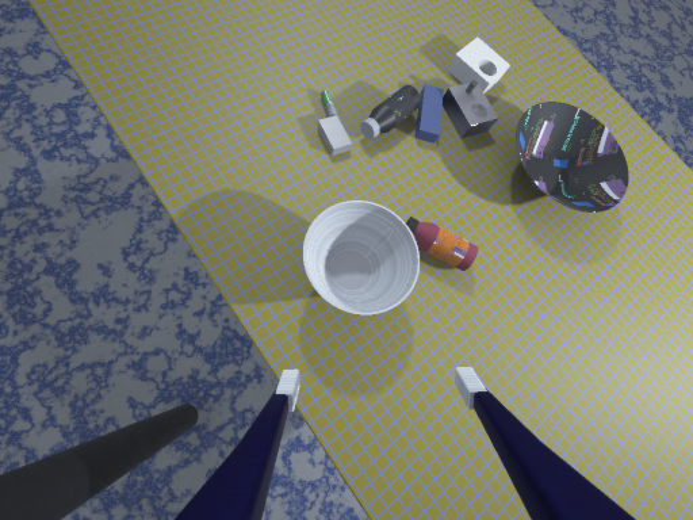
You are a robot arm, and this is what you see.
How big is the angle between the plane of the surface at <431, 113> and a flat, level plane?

0°

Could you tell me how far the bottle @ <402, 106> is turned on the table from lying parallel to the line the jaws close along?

45°

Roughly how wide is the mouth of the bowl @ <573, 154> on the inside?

208 millimetres

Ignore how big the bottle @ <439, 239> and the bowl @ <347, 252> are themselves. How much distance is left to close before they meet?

39 millimetres

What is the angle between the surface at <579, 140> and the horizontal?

43°

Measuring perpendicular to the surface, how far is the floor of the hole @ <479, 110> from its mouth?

6 millimetres

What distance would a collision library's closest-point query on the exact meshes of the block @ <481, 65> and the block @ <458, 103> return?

16 millimetres

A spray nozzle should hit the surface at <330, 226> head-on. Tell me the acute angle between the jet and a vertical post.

60°

